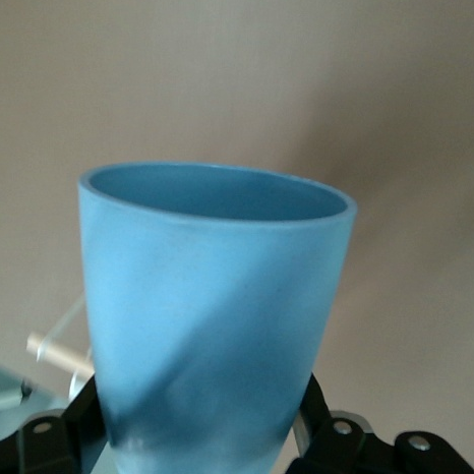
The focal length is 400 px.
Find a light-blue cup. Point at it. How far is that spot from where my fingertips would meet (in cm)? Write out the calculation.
Where the fingertips would meet: pixel (205, 383), depth ≈ 16.4 cm
Light-blue cup: pixel (212, 262), depth ≈ 8.7 cm
Forward = object depth - fingertip depth = 8.7 - 16.4 = -7.7 cm
Right of the fingertips ≈ 0.6 cm
Down from the fingertips ≈ -5.6 cm
Straight-line distance = sqrt(forward^2 + right^2 + down^2) = sqrt((-7.7)^2 + 0.6^2 + (-5.6)^2) = 9.5 cm
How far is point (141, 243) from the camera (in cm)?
8.8
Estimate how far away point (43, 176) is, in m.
0.460
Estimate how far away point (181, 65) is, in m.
0.388
